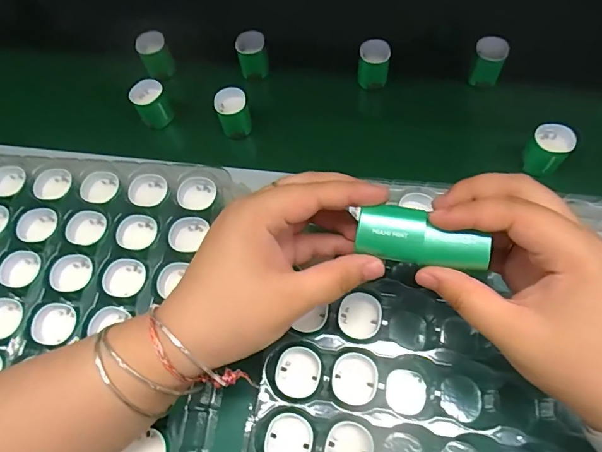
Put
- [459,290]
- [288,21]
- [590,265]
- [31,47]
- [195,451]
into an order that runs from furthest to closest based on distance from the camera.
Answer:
[31,47] > [288,21] > [195,451] > [459,290] > [590,265]

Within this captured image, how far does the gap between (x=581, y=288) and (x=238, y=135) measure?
30.1 cm

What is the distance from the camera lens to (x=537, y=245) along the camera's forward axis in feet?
0.664

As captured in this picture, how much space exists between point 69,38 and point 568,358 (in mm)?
1638

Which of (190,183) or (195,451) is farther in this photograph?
(190,183)

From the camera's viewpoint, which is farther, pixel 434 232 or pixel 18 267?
pixel 18 267

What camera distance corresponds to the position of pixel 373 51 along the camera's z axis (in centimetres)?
39.9

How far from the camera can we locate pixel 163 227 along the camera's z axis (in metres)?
0.314

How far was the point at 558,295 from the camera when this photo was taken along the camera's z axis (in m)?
0.200

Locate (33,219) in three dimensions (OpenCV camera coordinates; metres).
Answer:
(-0.208, -0.005, 0.334)

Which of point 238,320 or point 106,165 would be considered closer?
point 238,320

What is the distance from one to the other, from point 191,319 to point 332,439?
0.122 m

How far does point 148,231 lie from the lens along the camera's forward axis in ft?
1.093

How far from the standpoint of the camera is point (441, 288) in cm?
23.2

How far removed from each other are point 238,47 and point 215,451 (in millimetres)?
352

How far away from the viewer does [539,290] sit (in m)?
0.210

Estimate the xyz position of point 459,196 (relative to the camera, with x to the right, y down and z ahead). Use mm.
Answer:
(85, -16, 229)

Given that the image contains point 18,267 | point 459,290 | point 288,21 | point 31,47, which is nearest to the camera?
point 459,290

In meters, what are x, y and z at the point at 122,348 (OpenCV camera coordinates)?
(-0.092, 0.063, 0.222)

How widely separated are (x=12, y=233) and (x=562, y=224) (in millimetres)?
358

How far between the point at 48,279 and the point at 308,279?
199mm

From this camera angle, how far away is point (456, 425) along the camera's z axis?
0.250 m

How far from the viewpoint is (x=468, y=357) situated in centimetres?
29.8
